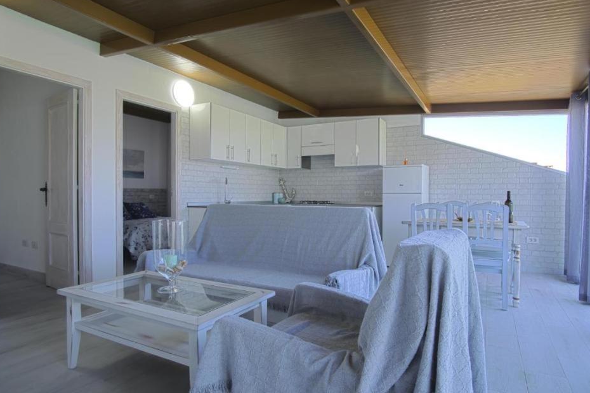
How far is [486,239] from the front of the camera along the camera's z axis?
3591mm

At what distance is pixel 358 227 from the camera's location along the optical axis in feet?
9.54

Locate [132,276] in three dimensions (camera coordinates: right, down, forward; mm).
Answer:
(-1131, 557, 2658)

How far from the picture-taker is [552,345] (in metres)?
2.67

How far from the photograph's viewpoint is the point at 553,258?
5.09 m

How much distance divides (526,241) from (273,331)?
16.8ft

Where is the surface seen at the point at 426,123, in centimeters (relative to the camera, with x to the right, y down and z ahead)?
(208, -116, 595)

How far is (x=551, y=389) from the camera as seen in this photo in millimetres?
2044

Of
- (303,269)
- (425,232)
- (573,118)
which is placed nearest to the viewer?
(425,232)

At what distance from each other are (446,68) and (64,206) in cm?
438

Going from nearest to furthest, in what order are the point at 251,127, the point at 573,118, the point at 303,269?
the point at 303,269
the point at 573,118
the point at 251,127

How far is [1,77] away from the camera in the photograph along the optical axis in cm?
506

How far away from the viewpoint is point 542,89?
474 cm

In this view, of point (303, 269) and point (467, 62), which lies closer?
point (303, 269)

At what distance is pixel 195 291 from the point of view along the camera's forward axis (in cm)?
227

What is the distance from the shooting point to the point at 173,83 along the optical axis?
4902mm

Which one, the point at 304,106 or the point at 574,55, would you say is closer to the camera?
the point at 574,55

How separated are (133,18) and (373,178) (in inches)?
166

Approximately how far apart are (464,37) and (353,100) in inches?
99.4

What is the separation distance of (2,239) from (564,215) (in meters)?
7.55

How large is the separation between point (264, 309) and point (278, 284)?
0.51 m

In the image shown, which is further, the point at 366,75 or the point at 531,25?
the point at 366,75

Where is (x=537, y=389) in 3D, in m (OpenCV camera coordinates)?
(1.35, 1.08, 2.05)
